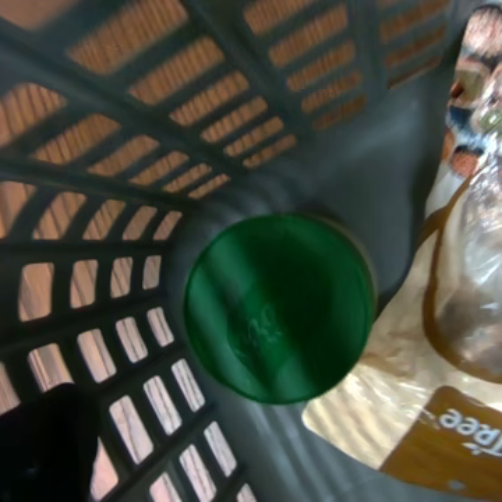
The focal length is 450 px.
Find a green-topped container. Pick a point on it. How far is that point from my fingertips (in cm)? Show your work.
Where the fingertips would meet: at (298, 412), depth: about 9.5 cm
Green-topped container: at (280, 287), depth: about 15.4 cm
Forward = object depth - fingertip depth = 15.4 - 9.5 = 5.9 cm
Right of the fingertips: about -0.7 cm
Down from the fingertips: about -2.2 cm
Straight-line distance = sqrt(forward^2 + right^2 + down^2) = sqrt(5.9^2 + (-0.7)^2 + (-2.2)^2) = 6.3 cm
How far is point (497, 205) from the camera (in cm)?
18.7
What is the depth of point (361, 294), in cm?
15.0
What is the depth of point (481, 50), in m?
0.172
